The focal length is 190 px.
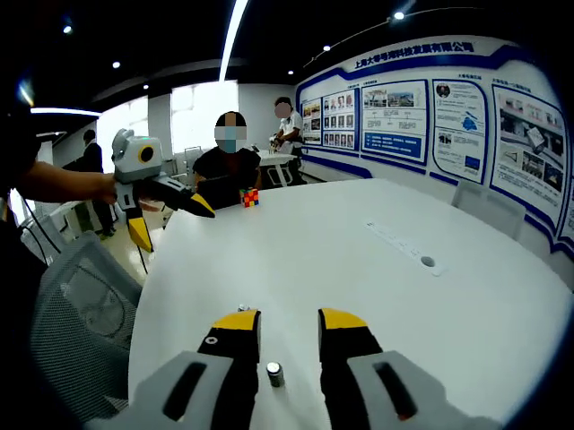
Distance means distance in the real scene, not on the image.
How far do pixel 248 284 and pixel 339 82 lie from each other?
3543 millimetres

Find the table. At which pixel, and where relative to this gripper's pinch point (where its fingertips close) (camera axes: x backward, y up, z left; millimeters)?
(296,242), offset (-320, 13, -10)

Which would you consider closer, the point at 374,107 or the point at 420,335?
the point at 420,335

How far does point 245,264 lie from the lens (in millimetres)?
369

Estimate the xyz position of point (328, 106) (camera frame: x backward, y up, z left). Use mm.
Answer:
(-3088, 2217, -734)

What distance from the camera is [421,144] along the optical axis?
1652 mm

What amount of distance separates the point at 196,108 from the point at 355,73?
349.2 centimetres

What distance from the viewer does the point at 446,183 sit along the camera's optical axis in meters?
1.488

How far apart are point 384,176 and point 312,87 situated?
2669 mm

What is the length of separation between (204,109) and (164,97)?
1160 mm

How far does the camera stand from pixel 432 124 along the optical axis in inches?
55.80

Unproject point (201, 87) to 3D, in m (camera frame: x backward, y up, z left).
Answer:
(-3.278, 3.191, 2.107)

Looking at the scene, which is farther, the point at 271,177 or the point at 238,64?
the point at 238,64

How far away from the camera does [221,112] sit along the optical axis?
374.3 centimetres

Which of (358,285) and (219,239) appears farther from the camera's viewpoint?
(219,239)

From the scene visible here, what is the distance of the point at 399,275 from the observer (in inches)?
12.43

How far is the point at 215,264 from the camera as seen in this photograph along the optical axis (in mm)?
367

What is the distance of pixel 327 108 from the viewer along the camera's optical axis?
312.4cm
